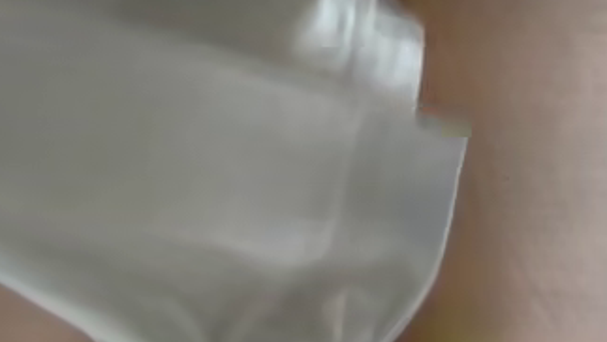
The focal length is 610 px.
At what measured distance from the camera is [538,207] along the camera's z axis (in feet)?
0.699

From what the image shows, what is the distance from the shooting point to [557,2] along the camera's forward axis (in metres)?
0.164

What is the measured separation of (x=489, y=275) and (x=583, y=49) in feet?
0.328

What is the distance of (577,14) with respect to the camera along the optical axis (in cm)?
16.5

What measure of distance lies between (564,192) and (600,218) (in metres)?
0.018

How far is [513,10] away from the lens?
0.549ft

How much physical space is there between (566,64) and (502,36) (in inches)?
0.79

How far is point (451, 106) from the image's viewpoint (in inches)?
7.47

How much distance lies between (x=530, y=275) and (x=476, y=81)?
9.2 centimetres

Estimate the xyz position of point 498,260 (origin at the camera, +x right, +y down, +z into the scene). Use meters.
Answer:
(0.073, 0.034, 0.234)

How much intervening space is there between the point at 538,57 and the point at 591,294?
4.37 inches

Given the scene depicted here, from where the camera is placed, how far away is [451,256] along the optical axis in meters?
0.236

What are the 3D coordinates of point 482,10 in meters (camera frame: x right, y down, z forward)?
(0.047, -0.042, 0.168)

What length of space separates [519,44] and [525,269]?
0.321 ft

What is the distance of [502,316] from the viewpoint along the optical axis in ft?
0.842

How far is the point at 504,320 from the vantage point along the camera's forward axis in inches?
10.18

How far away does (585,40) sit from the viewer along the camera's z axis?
0.170m

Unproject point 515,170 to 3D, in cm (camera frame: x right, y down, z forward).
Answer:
(6.8, 0.0, 20.3)
